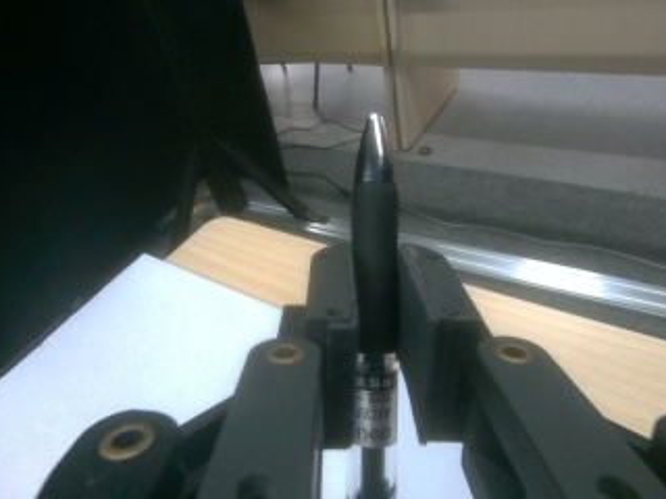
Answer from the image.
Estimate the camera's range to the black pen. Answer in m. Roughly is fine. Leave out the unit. 0.09
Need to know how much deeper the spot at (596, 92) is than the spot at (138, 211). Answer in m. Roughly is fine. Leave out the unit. 0.58
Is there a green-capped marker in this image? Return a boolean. False
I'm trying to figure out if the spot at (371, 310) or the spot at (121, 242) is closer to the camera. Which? spot at (371, 310)
